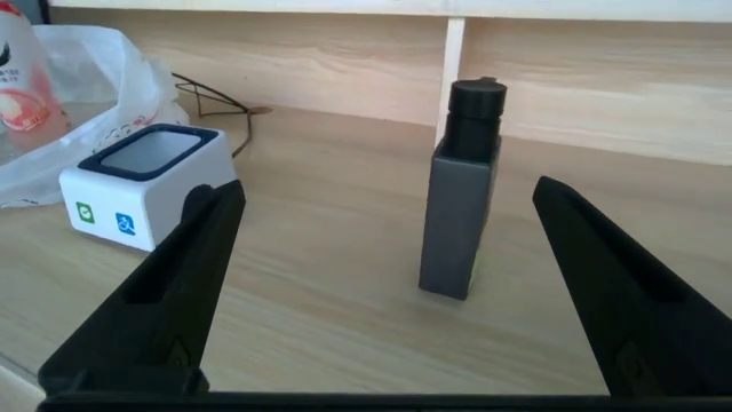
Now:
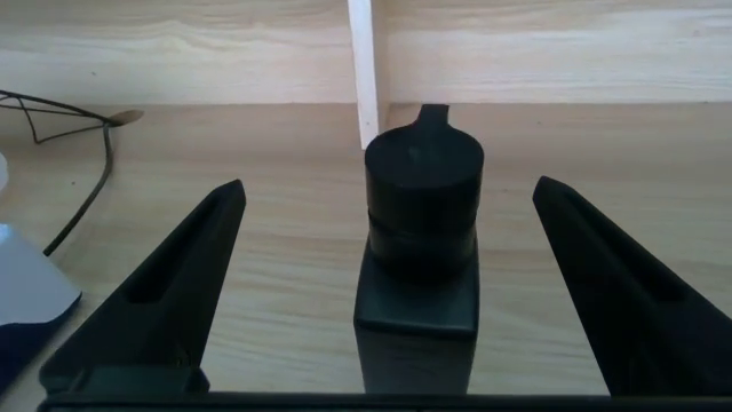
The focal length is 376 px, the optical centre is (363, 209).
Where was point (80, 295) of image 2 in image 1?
hidden
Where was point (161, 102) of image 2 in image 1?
[288, 105]
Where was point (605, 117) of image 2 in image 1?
[636, 162]
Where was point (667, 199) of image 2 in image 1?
[667, 216]
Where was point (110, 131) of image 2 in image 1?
[251, 117]
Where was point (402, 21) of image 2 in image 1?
[482, 69]
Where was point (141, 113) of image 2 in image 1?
[271, 109]
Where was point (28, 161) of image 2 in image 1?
[194, 126]
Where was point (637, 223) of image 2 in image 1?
[637, 225]
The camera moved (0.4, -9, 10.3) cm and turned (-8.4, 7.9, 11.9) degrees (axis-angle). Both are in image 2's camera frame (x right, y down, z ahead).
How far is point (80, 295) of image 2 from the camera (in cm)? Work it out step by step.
Same point in image 1: hidden, so can't triangulate
Depth ~ 24.4 cm
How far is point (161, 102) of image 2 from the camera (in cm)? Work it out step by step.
Same point in image 1: (288, 105)
Lens distortion: small
Without the rotation = (288, 105) rotated by (8.4, -7.9, -11.9) degrees = (199, 63)
Shift in y = 63 - 102 = -39 px
Pixels from centre = 63 - 209 = -146 px
Depth = (focal length * move down - pixels from centre * move ahead) / shift = (376 * (-9) - (-146) * 10.3) / (-39) = (-3384 - (-1503.8)) / (-39) = -1880.2 / (-39) = 48.2 cm
